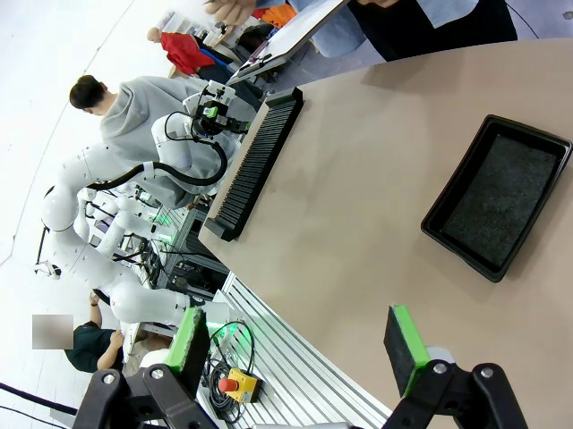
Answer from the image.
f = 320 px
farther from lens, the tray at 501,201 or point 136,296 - point 136,296
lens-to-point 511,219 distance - 310mm
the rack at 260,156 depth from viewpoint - 924mm
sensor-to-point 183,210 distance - 2074mm
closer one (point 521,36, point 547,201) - point 547,201
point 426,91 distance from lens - 512mm
